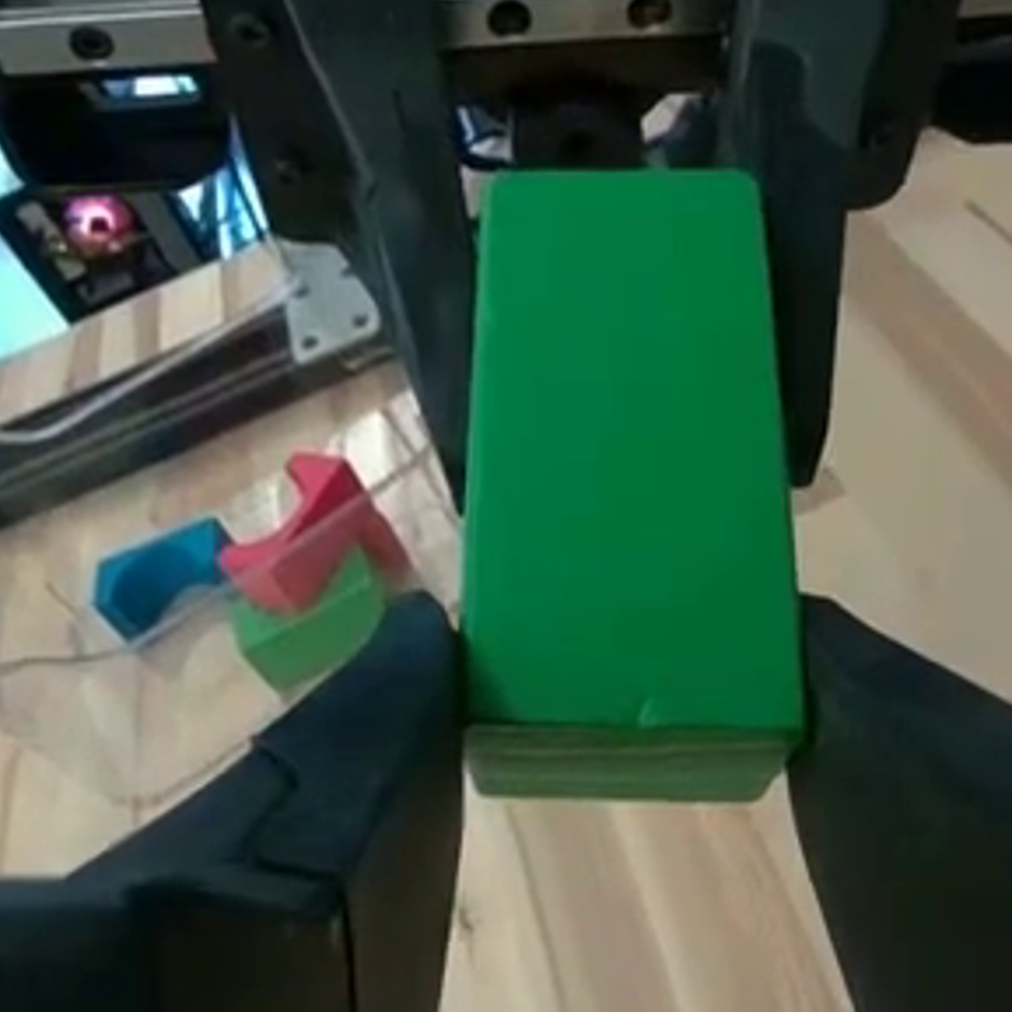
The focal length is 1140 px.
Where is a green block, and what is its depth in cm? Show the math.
Location: (628, 544)
Opposite edges: (470, 484), (786, 484)
Span in the image = 786 - 470 = 316 px
Actual span ≈ 2.9 cm
Distance = focal length * actual span / span in the image = 1140 * 2.9 / 316 = 10.5 cm
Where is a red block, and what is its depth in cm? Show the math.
Location: (278, 569)
Opposite edges: (239, 587), (370, 500)
Span in the image = sqrt((370 - 239)^2 + (587 - 500)^2) = 157 px
Actual span ≈ 6.3 cm
Distance = focal length * actual span / span in the image = 1140 * 6.3 / 157 = 45.7 cm
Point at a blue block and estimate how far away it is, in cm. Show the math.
Location: (162, 569)
Opposite edges: (103, 611), (225, 530)
Span in the image = sqrt((225 - 103)^2 + (611 - 530)^2) = 146 px
Actual span ≈ 6.6 cm
Distance = focal length * actual span / span in the image = 1140 * 6.6 / 146 = 51.5 cm
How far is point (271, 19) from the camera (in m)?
0.149
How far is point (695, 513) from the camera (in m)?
0.102
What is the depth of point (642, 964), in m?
0.351
